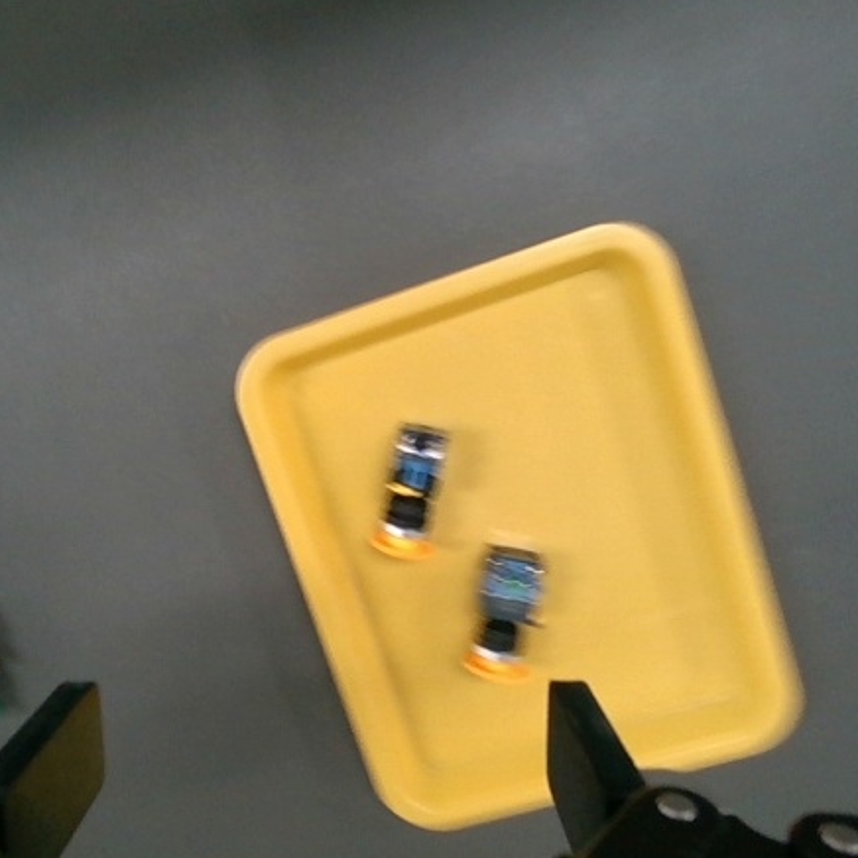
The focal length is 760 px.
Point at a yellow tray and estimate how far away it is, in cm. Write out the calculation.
Position in the image: (557, 363)
Edge pixels: (308, 601), (737, 470)
Size in pixels = √((737 − 308)² + (601 − 470)²) = 449 px
Physical size ≈ 27.1 cm
Depth = focal length × physical size ÷ size in pixels = 760 × 27.1 ÷ 449 = 45.9 cm
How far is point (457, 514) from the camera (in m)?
0.492
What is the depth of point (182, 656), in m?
0.532
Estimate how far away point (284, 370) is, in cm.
47.7
